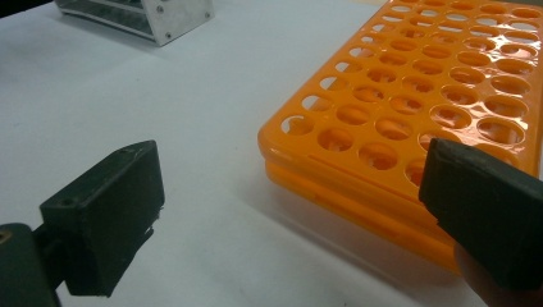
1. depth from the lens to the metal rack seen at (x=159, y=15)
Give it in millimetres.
321 millimetres
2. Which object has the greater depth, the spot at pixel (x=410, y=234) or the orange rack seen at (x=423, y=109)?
the orange rack seen at (x=423, y=109)
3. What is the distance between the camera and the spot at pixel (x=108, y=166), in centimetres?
7.0 centimetres
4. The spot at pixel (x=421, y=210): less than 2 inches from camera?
no
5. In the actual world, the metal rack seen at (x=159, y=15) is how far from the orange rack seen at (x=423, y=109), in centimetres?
30.4 centimetres
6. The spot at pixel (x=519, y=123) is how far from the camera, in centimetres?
13.8 centimetres
